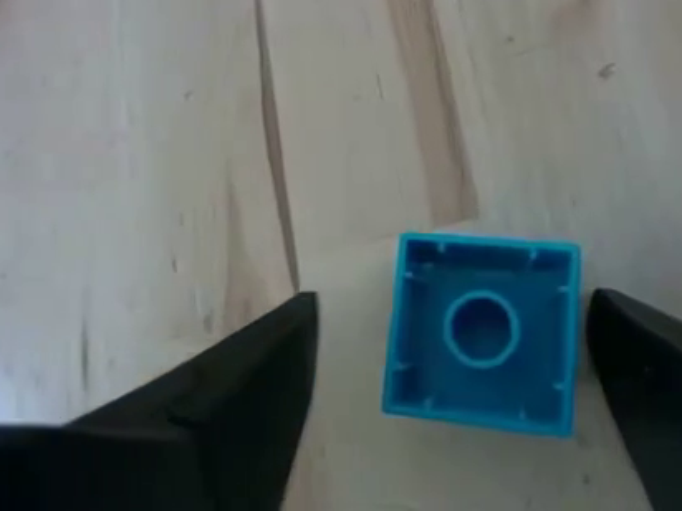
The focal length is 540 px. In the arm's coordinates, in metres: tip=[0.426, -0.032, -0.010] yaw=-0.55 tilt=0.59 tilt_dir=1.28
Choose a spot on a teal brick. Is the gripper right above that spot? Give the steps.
Teal brick: at (480, 333)
Where the gripper would land: (459, 311)
Error right in the picture ≈ 0.005 m
Error up in the picture ≈ -0.004 m
Picture right, in the arm's axes = (cos(yaw), sin(yaw)) = (cos(-0.55), sin(-0.55)) = (0.853, -0.523)
Picture up, in the arm's axes = (-sin(yaw), cos(yaw)) = (0.523, 0.853)
Move = error right * picture right + error up * picture up = 0.005 * (0.853, -0.523) + (-0.004) * (0.523, 0.853) = (0.002, -0.006) m
Goal = tip + move = (0.426, -0.032) + (0.002, -0.006) = (0.428, -0.038) m
Length of the move = sqrt(0.002^2 + (-0.006)^2) = 0.006 m
Lined up (within 0.02 m)? 0.006 < 0.02, so yes
